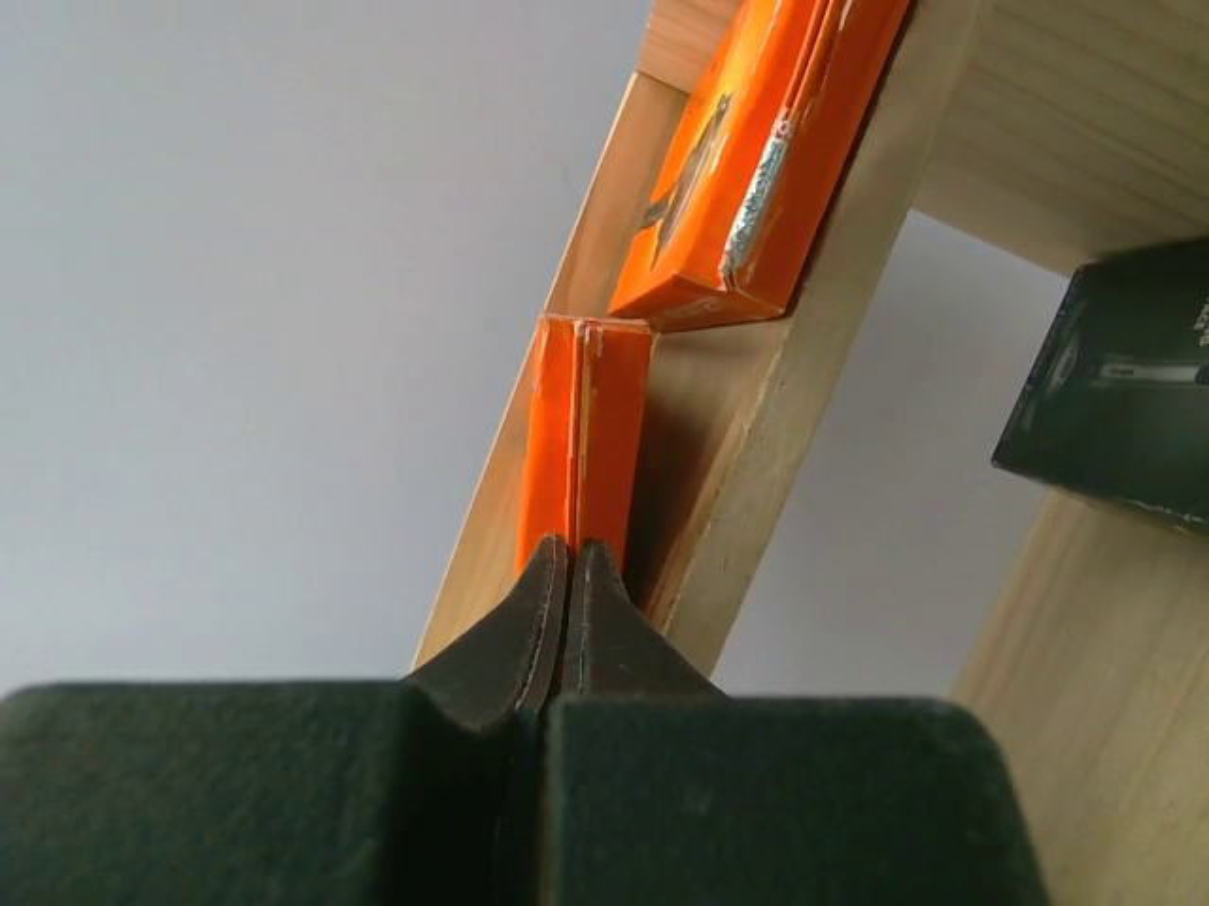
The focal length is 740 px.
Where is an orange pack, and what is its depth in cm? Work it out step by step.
Pixel: (590, 363)
Edge pixels: (527, 441), (636, 452)
Size in the image = sqrt((636 - 527)^2 + (452 - 441)^2) = 110 px
Physical size ≈ 2.2 cm
Distance = focal length * physical size / size in the image = 740 * 2.2 / 110 = 14.8 cm
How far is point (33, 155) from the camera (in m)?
0.400
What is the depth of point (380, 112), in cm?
39.0
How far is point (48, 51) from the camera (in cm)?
37.9
